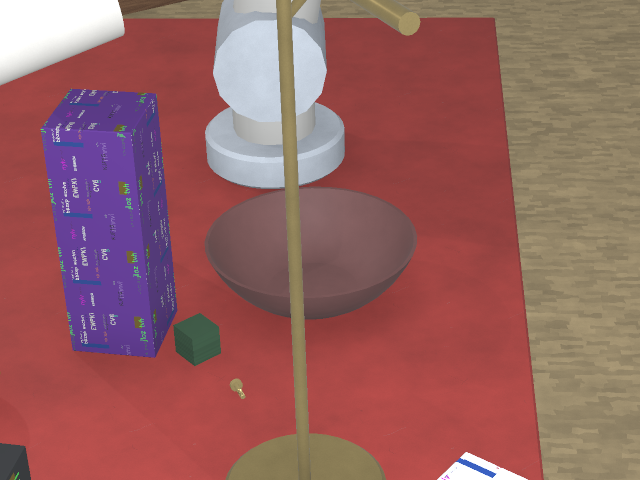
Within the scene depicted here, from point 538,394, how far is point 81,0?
1.492m

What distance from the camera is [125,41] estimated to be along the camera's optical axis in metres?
1.730

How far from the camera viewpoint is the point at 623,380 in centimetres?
222.8

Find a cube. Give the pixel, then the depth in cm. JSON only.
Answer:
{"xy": [197, 339], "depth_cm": 116.5}

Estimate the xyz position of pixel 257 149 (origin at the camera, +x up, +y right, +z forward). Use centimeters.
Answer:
(8.8, -6.0, 141.4)

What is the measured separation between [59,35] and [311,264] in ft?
1.622

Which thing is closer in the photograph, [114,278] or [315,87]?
[114,278]

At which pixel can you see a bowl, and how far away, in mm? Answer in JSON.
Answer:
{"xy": [331, 248], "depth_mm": 1303}

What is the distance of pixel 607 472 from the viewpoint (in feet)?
6.722

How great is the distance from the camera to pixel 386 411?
3.669 ft

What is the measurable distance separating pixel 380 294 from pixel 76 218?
25.8 centimetres

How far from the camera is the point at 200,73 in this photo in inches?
64.89

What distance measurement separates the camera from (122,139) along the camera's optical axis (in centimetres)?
108.3

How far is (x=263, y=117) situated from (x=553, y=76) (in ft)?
6.109

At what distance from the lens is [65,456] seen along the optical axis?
1084 mm

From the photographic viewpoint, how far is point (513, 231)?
1.338 metres

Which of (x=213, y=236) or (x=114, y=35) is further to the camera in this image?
(x=213, y=236)

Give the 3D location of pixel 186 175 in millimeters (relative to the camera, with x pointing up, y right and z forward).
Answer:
(64, -132, 1446)
